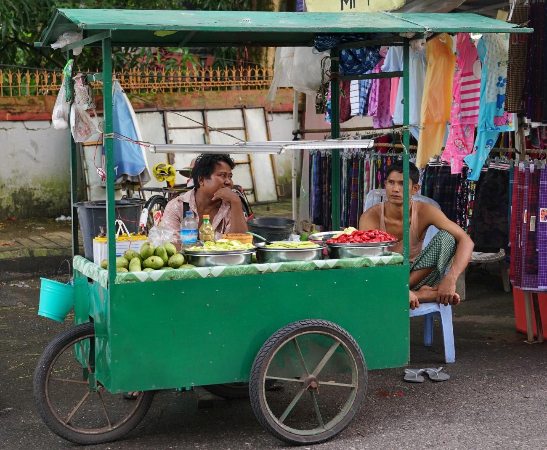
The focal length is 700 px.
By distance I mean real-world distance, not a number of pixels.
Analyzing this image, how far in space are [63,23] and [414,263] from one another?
2805 millimetres

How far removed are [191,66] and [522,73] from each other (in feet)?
33.9

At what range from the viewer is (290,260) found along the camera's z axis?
369 cm

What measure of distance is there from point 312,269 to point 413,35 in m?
1.36

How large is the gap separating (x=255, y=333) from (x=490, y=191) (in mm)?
2891

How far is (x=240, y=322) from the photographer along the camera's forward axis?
3.56 metres

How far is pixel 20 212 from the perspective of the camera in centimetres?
1027

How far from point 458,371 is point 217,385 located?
1671 mm

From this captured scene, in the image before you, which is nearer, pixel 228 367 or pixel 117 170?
pixel 228 367

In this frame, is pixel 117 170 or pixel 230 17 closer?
pixel 230 17

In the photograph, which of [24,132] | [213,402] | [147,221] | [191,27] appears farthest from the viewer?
[24,132]

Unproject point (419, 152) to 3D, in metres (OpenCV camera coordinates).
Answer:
(1.22, -0.60, 5.81)

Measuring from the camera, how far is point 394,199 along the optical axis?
489cm

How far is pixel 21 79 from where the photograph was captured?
10500mm

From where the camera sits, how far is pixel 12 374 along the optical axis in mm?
4707

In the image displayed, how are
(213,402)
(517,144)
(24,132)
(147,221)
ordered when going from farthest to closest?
(24,132) → (147,221) → (517,144) → (213,402)

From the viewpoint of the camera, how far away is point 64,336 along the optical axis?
3584mm

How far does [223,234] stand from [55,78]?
7.08 meters

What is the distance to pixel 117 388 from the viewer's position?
3391 millimetres

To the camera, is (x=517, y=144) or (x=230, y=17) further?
(x=517, y=144)

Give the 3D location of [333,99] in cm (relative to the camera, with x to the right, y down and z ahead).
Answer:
(42, -87, 485)

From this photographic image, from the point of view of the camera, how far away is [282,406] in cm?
414

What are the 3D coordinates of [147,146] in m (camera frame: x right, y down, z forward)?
(-0.65, -0.41, 3.61)
